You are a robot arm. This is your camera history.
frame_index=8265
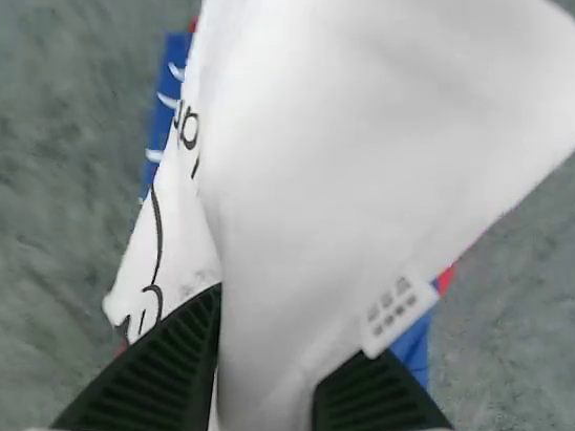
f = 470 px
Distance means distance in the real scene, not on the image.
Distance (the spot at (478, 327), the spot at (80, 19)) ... 277 mm
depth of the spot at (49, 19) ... 239 mm
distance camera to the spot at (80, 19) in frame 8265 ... 241 mm
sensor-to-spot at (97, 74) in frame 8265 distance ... 244 mm
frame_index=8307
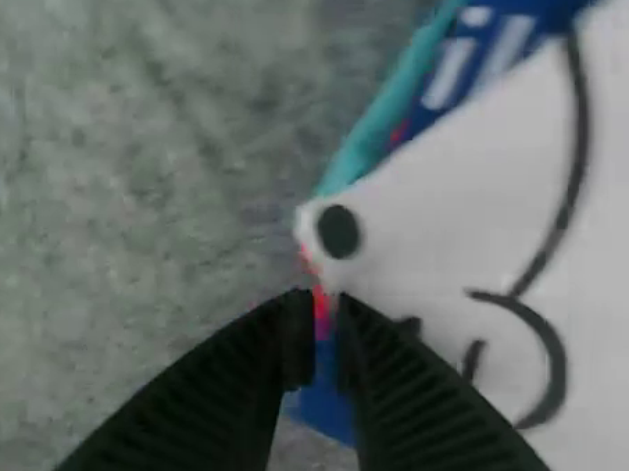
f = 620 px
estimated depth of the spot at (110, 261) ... 188 mm
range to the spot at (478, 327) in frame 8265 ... 281 mm
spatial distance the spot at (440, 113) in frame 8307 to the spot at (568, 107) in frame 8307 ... 19 mm
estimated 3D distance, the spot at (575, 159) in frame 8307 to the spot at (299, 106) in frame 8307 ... 74 mm
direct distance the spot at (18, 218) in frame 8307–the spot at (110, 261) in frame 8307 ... 27 mm
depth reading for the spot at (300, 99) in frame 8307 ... 149 mm
